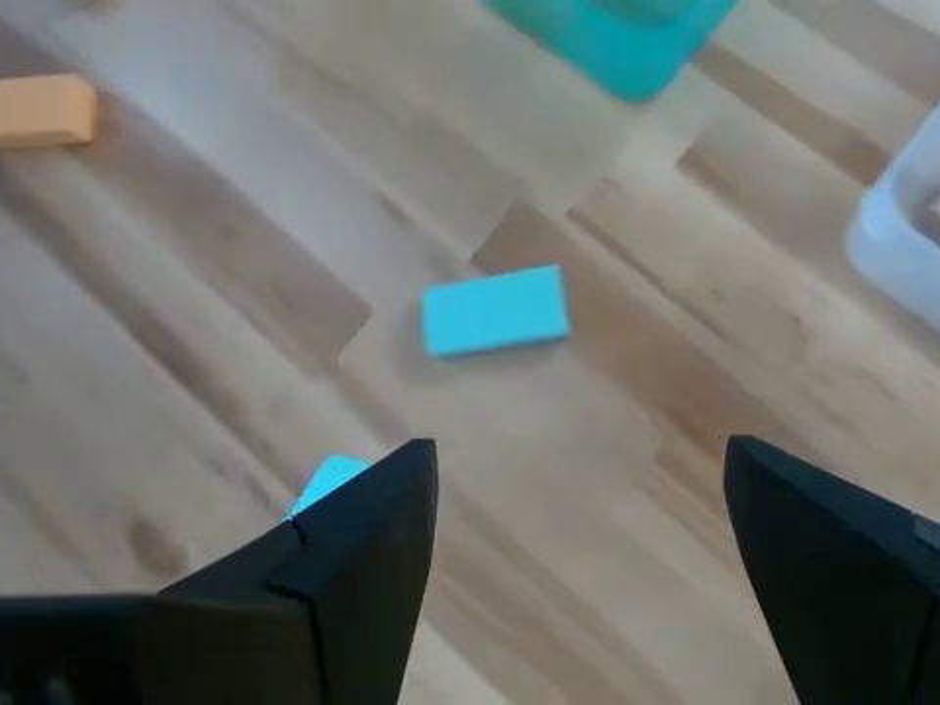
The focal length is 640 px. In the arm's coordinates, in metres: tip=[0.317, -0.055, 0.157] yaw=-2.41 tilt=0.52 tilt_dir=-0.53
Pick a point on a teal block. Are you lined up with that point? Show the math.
Teal block: at (496, 312)
Going straight down, the gripper lands at: (622, 450)
Gap right in the picture: about -0.052 m
Gap up in the picture: about 0.059 m
Picture right, in the arm's axes = (cos(yaw), sin(yaw)) = (cos(-2.41), sin(-2.41)) = (-0.744, -0.668)
Picture up, in the arm's axes = (-sin(yaw), cos(yaw)) = (0.668, -0.744)
Move = gap right * picture right + gap up * picture up = -0.052 * (-0.744, -0.668) + 0.059 * (0.668, -0.744) = (0.078, -0.009) m
New position = tip + move = (0.317, -0.055) + (0.078, -0.009) = (0.395, -0.064) m
Length of the move = sqrt(0.078^2 + (-0.009)^2) = 0.079 m
Lined up (within 0.02 m)? 0.079 >= 0.02, so no
